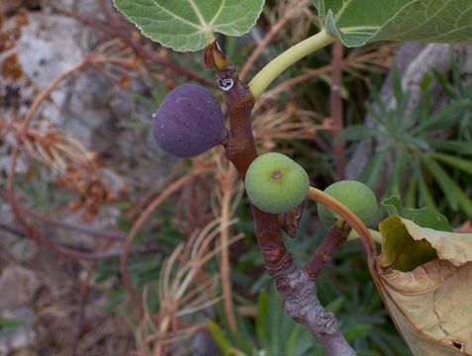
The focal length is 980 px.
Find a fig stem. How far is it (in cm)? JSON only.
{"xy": [288, 60], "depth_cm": 54.1}
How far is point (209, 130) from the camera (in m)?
0.53
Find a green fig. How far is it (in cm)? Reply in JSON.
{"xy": [351, 201], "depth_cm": 56.3}
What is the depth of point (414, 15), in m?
0.54
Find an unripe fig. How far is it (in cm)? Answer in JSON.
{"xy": [188, 122], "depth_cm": 52.7}
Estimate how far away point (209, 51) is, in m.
0.52
